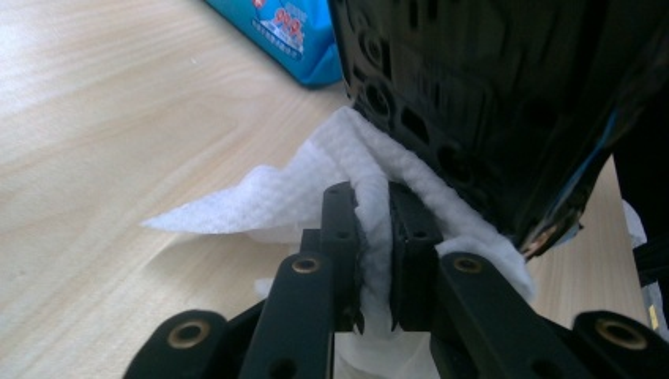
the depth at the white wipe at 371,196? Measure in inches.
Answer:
3.6
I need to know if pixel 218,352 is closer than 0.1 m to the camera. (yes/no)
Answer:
Yes.
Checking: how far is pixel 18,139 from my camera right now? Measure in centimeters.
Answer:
12.7
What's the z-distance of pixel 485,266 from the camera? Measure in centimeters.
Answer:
6.9
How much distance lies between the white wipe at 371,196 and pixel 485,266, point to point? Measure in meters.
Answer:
0.034
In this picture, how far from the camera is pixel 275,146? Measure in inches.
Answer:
6.7
